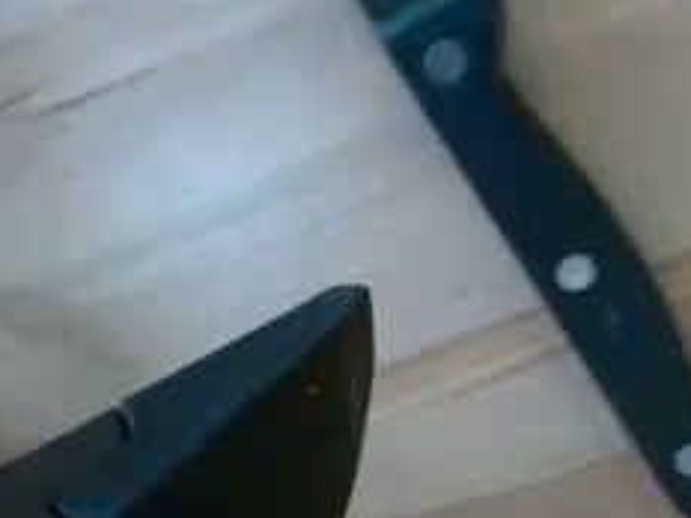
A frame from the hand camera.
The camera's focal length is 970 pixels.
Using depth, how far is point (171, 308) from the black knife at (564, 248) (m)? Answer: About 0.072 meters.
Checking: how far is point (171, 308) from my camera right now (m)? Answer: About 0.185 meters.
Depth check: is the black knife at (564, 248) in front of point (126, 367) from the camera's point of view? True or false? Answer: True.
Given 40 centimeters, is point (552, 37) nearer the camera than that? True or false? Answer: True.
